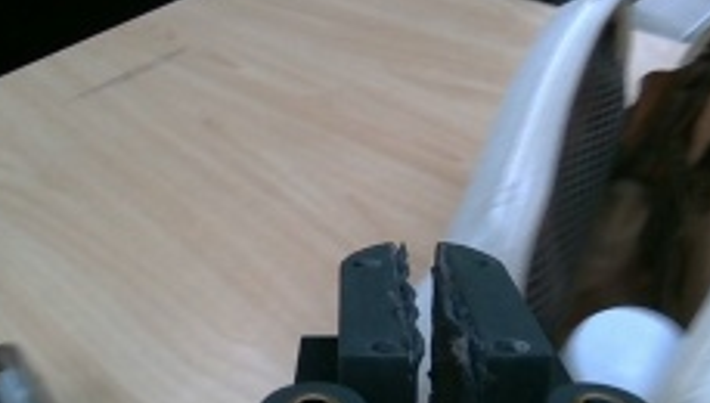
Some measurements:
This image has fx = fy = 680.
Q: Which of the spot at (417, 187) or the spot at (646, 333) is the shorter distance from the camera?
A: The spot at (646, 333).
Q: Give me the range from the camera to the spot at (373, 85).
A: 42.1 cm.
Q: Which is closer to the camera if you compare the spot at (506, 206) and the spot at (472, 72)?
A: The spot at (506, 206).
